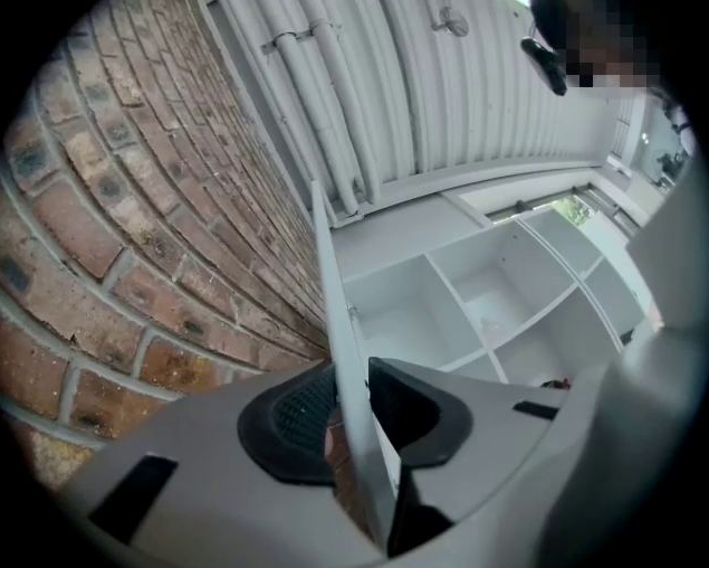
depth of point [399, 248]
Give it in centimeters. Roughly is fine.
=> 97 cm or so.
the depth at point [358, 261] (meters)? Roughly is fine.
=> About 0.99 m.
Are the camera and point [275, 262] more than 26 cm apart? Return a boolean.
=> True
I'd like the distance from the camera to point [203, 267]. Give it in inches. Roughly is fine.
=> That's 8 in.
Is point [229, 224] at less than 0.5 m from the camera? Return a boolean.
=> True
